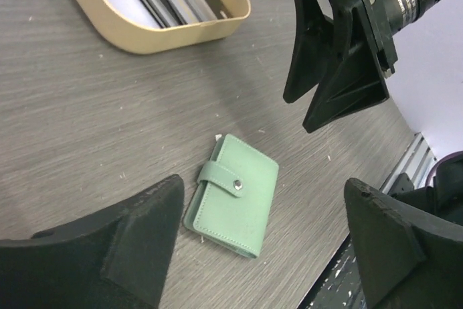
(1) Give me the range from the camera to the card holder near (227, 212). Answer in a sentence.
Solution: The card holder near (227, 212) sits about 26.0 centimeters away.
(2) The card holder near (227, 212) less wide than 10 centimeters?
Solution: Yes.
